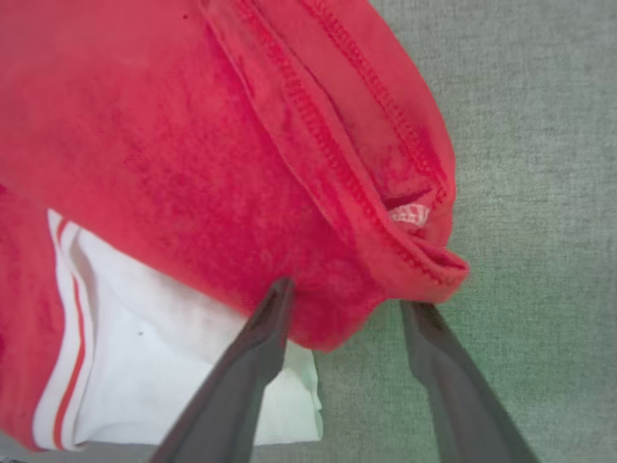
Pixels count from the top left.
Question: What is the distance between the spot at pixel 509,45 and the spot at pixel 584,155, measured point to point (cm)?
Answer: About 4.4 cm apart.

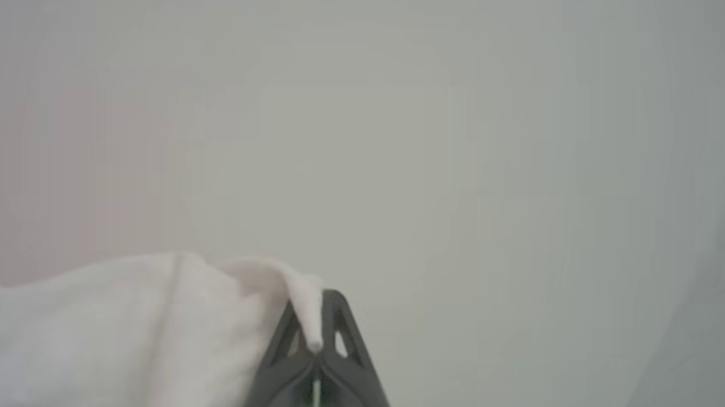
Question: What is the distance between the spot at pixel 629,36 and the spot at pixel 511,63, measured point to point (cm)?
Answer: About 10.2 cm apart.

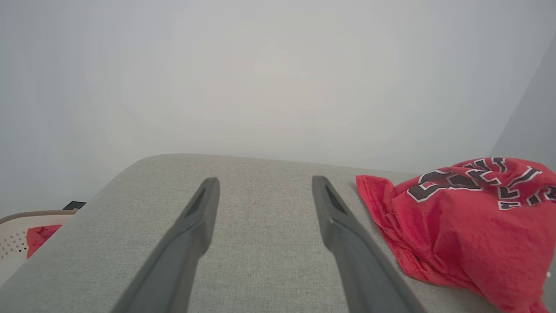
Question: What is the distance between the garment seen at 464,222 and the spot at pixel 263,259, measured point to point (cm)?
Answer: About 21.2 cm apart.

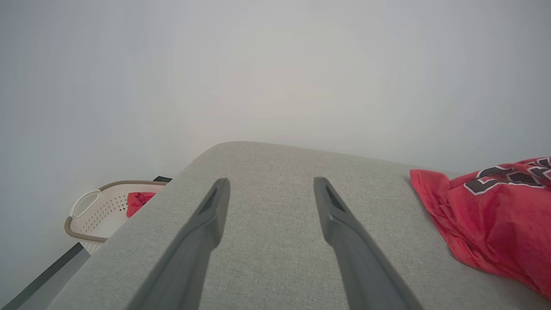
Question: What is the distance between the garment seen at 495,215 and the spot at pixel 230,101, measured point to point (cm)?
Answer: About 63.0 cm apart.

